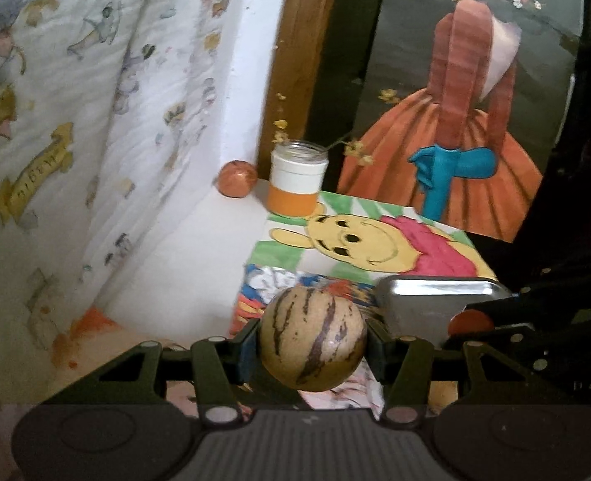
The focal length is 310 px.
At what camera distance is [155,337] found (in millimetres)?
241

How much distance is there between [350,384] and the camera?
23.6 cm

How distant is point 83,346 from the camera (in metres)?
0.200

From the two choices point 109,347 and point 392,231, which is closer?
point 109,347

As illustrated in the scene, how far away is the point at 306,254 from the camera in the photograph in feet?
1.319

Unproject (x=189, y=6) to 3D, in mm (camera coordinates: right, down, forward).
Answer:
(-108, -230, 224)

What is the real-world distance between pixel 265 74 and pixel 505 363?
0.531 m

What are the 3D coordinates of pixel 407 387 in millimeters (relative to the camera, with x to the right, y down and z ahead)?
(28, 37, 68)

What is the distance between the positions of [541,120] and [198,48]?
34.35 inches

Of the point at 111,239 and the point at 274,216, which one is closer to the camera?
the point at 111,239

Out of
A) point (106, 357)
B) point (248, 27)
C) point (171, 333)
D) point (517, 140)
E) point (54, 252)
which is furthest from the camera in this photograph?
point (517, 140)

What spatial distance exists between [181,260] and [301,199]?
0.206m

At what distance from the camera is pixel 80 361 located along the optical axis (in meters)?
0.189

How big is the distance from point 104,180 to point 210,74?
0.675ft

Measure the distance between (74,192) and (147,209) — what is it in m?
0.113

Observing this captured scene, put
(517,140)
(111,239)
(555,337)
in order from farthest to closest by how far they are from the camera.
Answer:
(517,140) > (111,239) > (555,337)

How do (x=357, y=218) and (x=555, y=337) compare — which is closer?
(x=555, y=337)

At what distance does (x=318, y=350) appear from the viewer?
119 mm

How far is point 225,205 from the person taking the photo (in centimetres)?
47.9

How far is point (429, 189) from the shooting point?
75.9cm

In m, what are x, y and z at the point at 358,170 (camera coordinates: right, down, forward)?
(0.160, -0.181, 0.764)

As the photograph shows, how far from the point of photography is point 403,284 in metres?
0.350

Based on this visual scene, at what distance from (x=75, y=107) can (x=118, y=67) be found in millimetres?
50
